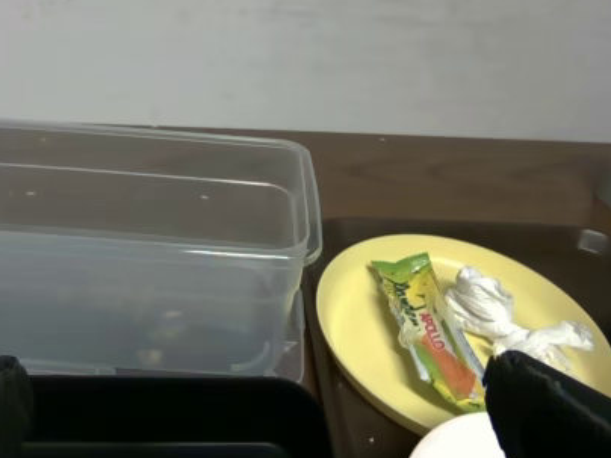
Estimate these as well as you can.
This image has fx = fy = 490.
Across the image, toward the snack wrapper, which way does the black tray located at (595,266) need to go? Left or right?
Left.

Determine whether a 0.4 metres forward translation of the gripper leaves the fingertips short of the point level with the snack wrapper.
No.

